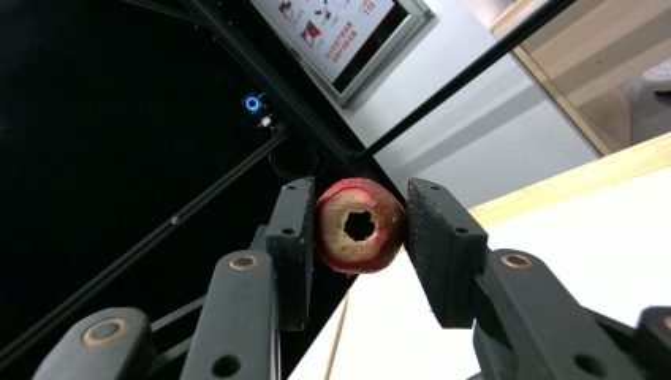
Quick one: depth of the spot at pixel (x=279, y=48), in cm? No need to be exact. I'd say 173 cm.
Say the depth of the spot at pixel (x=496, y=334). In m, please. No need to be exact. Maybe 0.07 m.
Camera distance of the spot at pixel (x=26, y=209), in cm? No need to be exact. Looks like 109 cm.
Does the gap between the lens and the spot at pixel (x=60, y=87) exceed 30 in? Yes
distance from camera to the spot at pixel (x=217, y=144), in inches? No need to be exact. The camera is 59 in from the spot at pixel (x=217, y=144).
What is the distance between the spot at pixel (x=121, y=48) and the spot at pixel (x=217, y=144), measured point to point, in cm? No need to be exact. It's about 54 cm.
